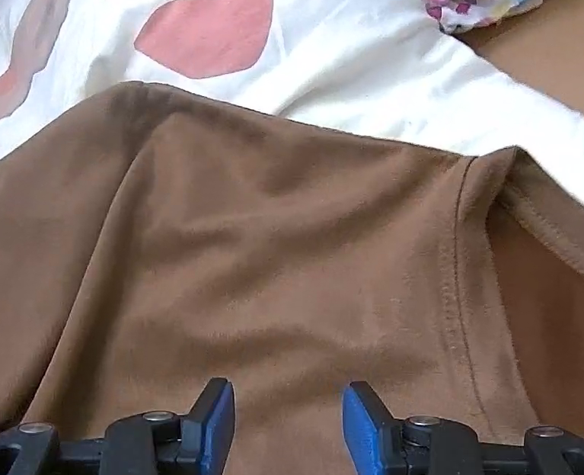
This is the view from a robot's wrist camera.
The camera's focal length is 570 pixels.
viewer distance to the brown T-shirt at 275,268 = 25.1 centimetres
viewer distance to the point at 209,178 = 27.3 centimetres
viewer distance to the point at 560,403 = 19.8 centimetres
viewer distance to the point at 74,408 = 25.3 centimetres
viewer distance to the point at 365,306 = 23.2 centimetres
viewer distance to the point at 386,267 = 23.4 centimetres
